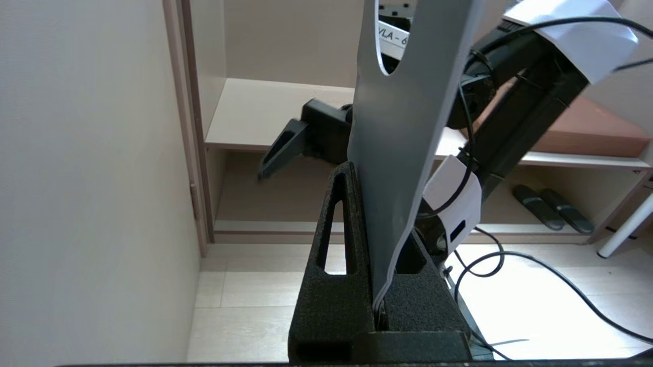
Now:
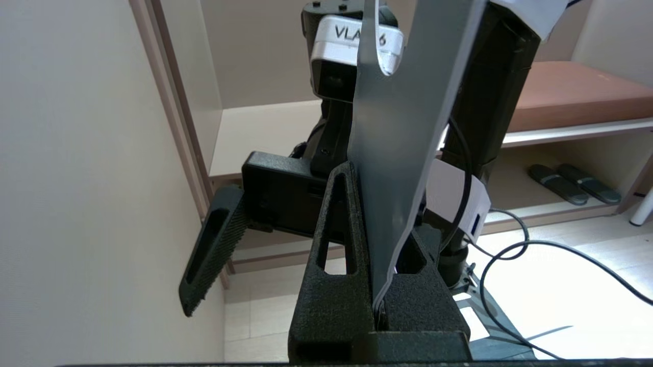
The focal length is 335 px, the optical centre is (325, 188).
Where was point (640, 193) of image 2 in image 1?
[611, 228]
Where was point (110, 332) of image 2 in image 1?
[93, 278]
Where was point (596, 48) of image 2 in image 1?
[598, 82]
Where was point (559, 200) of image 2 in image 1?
[537, 222]
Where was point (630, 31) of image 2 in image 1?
[633, 73]
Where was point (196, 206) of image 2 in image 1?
[187, 169]
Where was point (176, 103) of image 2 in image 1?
[183, 63]
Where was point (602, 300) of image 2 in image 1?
[559, 322]
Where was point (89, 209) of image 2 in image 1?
[88, 153]
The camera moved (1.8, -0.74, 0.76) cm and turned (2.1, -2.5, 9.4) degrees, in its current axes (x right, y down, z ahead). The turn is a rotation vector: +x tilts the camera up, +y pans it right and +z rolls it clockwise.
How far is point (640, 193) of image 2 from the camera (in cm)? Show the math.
Same point in image 1: (611, 228)
Lens distortion: too large to triangulate
Depth ≈ 130.4 cm
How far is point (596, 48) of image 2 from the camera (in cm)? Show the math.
Same point in image 1: (598, 82)
Lens distortion: small
With the camera's turn undone = (598, 82) rotated by (-2.1, 2.5, -9.4) degrees = (598, 47)
Shift in x = 598 - 596 = 2 px, too small to triangulate
Depth ≈ 128.2 cm
